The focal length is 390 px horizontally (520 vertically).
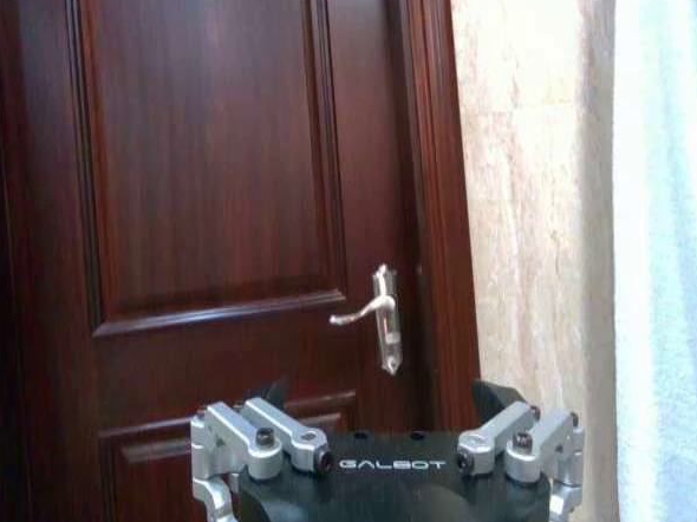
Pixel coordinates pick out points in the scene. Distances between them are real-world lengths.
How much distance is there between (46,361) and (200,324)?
0.843 feet

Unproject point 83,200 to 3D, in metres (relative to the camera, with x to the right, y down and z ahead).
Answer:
(-0.456, -0.079, 0.670)

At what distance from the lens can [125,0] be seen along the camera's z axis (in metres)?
0.680

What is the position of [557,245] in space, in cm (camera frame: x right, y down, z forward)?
(33.7, -2.0, 60.5)

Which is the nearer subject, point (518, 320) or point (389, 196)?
point (518, 320)

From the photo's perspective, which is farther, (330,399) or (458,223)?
(330,399)

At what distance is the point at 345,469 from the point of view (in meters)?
0.125

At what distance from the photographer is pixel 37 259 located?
665 mm

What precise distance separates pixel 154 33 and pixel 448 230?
571 mm

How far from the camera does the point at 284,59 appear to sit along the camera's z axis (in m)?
0.693

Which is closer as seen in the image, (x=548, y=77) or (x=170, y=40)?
(x=548, y=77)

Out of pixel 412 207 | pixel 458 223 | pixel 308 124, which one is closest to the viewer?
pixel 458 223

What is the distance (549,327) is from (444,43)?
377 mm

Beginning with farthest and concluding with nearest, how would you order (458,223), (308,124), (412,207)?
(308,124), (412,207), (458,223)

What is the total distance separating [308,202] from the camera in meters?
0.690

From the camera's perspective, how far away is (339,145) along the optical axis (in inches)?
27.28

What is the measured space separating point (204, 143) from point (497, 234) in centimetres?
51.4

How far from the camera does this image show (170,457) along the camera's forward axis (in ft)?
2.186

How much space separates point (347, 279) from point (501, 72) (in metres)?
0.363

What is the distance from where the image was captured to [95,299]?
66.8 centimetres

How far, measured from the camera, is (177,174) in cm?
68.1

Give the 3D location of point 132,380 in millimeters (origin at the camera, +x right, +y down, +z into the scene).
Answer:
(-369, 154, 667)

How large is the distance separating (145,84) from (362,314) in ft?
1.588
